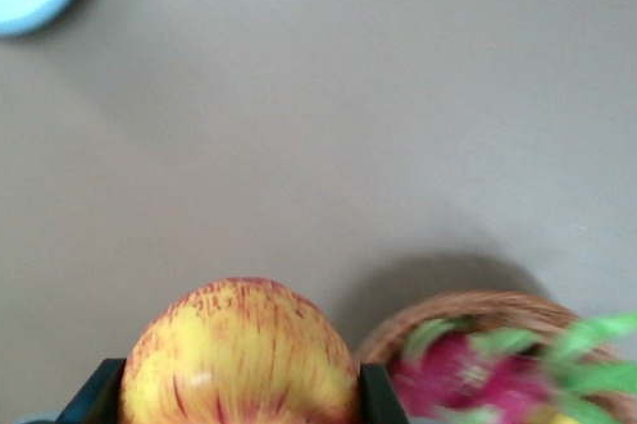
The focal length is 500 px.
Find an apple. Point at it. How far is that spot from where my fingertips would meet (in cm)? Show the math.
Where the fingertips would meet: at (243, 399), depth ~ 16.4 cm
Apple: at (240, 420), depth ~ 12.5 cm
Forward = object depth - fingertip depth = 12.5 - 16.4 = -3.9 cm
Right of the fingertips ~ 0.2 cm
Down from the fingertips ~ -1.0 cm
Straight-line distance = sqrt(forward**2 + right**2 + down**2) = sqrt((-3.9)**2 + 0.2**2 + (-1.0)**2) = 4.0 cm
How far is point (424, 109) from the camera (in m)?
0.443
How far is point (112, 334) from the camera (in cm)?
53.7
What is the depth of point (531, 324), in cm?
42.1
